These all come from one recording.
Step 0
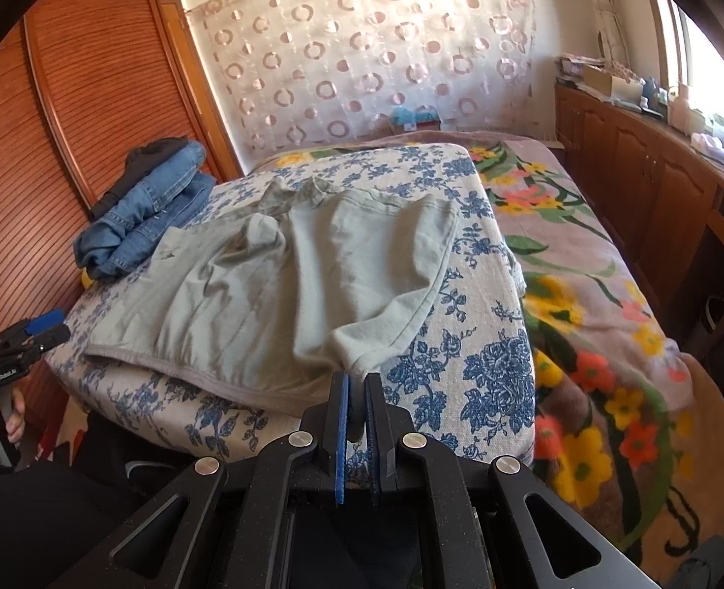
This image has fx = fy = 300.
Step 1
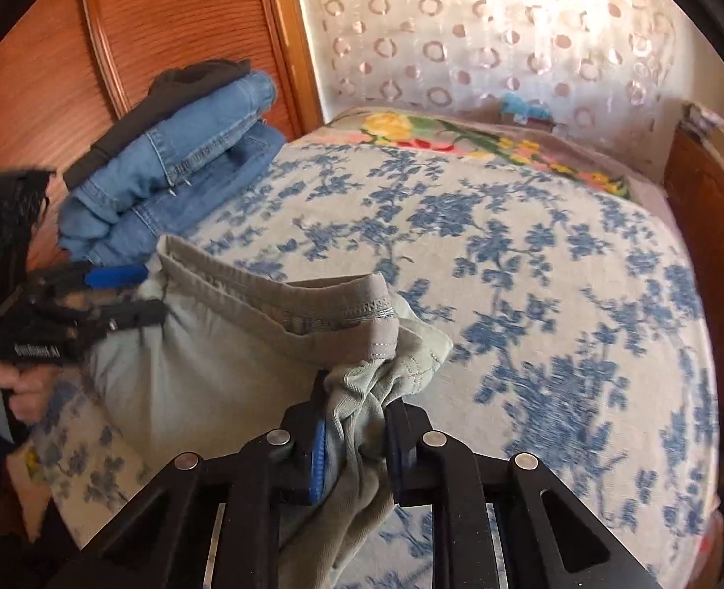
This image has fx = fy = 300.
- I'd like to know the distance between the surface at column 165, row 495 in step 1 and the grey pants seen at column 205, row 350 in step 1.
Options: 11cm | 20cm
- 11cm
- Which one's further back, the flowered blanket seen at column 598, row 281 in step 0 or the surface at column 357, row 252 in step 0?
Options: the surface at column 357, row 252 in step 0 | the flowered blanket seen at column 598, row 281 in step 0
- the flowered blanket seen at column 598, row 281 in step 0
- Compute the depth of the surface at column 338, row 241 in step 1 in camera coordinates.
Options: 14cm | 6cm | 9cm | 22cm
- 22cm
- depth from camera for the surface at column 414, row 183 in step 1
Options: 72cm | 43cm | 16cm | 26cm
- 26cm
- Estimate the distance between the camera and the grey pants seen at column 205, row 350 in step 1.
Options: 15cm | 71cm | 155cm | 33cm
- 15cm
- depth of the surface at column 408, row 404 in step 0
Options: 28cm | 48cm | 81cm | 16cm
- 16cm
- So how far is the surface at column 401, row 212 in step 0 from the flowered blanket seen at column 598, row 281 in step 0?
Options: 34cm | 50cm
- 50cm
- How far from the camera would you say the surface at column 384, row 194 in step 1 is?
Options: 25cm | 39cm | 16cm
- 25cm
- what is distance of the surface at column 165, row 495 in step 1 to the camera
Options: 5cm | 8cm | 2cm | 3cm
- 5cm
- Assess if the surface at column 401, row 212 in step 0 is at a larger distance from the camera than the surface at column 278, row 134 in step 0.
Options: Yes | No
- No
